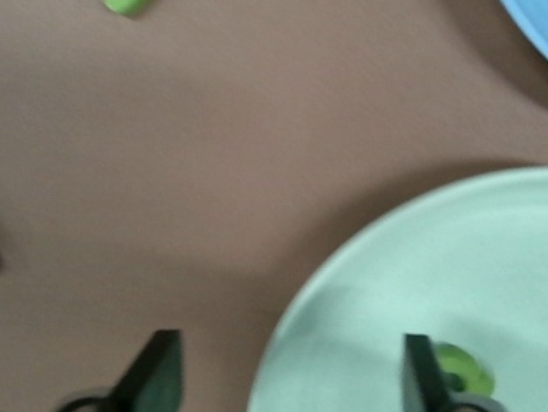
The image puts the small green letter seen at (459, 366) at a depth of 19 centimetres.
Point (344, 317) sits 20 centimetres from the camera.
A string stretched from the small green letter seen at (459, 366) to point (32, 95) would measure 18 centimetres.
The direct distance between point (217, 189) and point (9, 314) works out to 9 centimetres.
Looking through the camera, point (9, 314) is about 22 centimetres away.
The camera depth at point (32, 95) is 20 centimetres.
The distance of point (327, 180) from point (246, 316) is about 6 centimetres.
